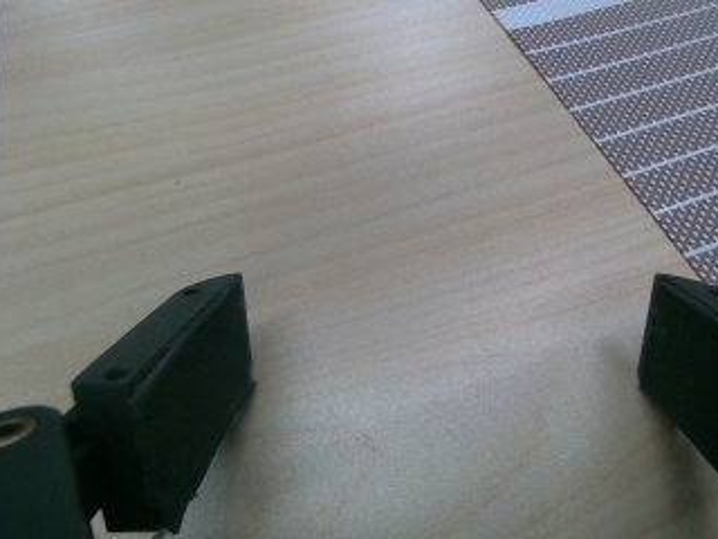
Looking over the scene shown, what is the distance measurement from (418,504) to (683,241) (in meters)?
0.087

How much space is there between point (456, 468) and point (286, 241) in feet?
0.208

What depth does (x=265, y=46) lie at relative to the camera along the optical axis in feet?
0.506

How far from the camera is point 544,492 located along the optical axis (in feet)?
0.290

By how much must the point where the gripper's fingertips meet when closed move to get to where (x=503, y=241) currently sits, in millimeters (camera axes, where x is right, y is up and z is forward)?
(16, 14, 2)

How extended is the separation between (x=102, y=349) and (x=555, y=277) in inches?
4.00

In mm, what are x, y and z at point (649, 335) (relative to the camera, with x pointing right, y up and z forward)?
(53, -12, 85)

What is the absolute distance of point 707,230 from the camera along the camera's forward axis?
11.2 cm

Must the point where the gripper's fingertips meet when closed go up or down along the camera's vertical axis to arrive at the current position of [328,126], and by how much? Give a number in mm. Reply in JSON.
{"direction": "up", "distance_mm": 47}

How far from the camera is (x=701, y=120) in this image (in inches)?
5.09

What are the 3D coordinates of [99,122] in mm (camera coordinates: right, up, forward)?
(-72, 41, 142)

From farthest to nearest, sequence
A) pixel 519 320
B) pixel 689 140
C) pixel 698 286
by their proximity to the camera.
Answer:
1. pixel 689 140
2. pixel 519 320
3. pixel 698 286

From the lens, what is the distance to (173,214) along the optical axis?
125 mm

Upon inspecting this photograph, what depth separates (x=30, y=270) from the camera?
0.120 metres

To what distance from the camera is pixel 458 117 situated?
0.135 meters

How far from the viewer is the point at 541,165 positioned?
125mm

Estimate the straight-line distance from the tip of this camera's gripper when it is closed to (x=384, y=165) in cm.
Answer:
4.0

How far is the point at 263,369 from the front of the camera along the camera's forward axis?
0.104m

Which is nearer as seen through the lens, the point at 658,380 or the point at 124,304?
the point at 658,380

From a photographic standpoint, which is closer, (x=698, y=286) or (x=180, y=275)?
(x=698, y=286)

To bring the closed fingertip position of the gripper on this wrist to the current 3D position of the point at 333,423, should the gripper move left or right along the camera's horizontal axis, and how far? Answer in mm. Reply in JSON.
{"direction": "left", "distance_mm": 24}

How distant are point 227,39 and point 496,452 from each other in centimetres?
14.3

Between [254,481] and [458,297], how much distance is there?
0.056 meters

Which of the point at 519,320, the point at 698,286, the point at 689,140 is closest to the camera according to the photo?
the point at 698,286

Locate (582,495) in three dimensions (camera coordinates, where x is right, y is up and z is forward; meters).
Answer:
(0.042, -0.042, 0.088)

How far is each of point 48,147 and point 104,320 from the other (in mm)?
59

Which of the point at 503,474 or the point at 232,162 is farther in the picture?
the point at 232,162
